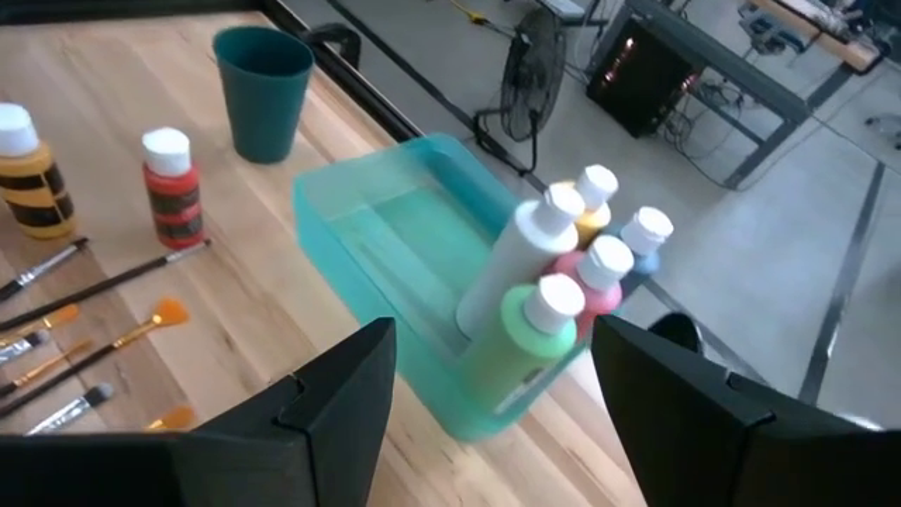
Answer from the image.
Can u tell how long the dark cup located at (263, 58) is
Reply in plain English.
Along its longest axis, the dark cup located at (263, 58) measures 4.8 inches.
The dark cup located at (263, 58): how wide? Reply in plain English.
To grasp the dark cup located at (263, 58), the gripper must open about 2.7 inches.
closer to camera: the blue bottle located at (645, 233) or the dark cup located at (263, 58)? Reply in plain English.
From the camera's viewpoint, the closer of the blue bottle located at (645, 233) and the dark cup located at (263, 58) is the blue bottle.
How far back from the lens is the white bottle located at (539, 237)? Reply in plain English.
The white bottle located at (539, 237) appears at a camera distance of 12.3 inches.
